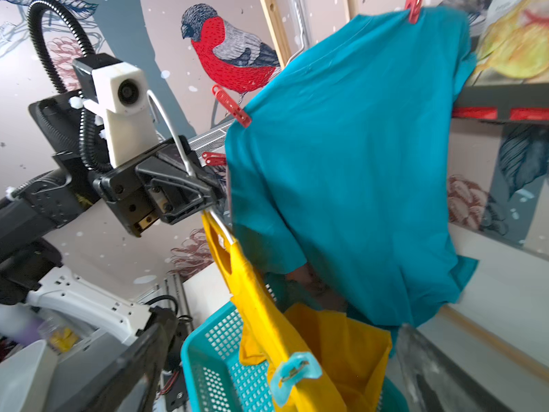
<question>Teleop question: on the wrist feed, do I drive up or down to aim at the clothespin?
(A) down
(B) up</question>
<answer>B</answer>
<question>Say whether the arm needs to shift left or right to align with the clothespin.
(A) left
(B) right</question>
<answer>A</answer>
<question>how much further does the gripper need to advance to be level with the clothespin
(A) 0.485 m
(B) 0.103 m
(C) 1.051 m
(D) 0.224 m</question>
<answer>D</answer>
